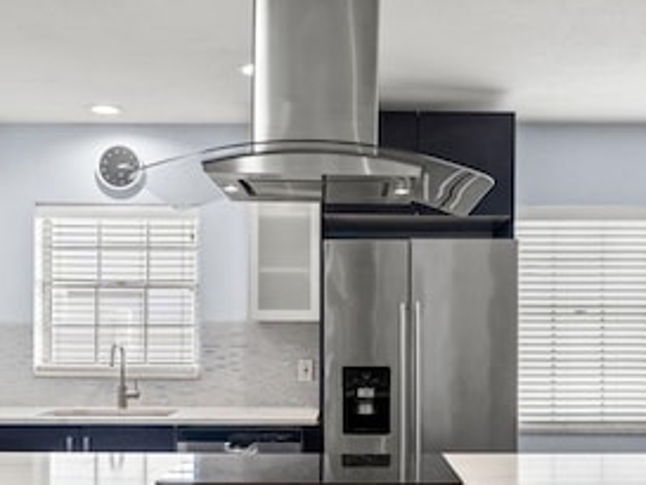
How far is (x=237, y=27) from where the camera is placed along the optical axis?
3.86 m

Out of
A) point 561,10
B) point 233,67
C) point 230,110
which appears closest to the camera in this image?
point 561,10

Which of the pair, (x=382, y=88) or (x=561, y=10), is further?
(x=382, y=88)

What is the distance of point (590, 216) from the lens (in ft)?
18.1

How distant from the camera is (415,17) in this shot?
3.73 m

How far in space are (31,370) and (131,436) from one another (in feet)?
3.43

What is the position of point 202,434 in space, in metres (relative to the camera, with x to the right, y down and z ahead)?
(-0.58, 0.92, 4.76)

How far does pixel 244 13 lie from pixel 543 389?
284 centimetres

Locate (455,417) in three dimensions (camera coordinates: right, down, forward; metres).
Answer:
(0.62, 0.82, 4.61)

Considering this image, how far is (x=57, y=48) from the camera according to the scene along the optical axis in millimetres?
4206

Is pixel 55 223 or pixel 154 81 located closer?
pixel 154 81

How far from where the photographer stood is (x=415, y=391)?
180 inches

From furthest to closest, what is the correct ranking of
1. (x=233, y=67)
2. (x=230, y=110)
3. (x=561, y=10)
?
1. (x=230, y=110)
2. (x=233, y=67)
3. (x=561, y=10)

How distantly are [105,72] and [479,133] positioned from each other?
181 centimetres

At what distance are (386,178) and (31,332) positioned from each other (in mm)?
3306

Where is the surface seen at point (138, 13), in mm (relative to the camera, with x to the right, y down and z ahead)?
(-660, -816, 3733)

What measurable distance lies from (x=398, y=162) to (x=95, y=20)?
1.61 meters

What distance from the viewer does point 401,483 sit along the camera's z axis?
2.58m

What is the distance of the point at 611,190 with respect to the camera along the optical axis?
5546 millimetres

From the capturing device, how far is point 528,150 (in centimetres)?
558

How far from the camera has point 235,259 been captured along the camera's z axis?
558 centimetres

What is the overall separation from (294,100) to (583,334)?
3.28 meters

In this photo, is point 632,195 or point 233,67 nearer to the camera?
point 233,67
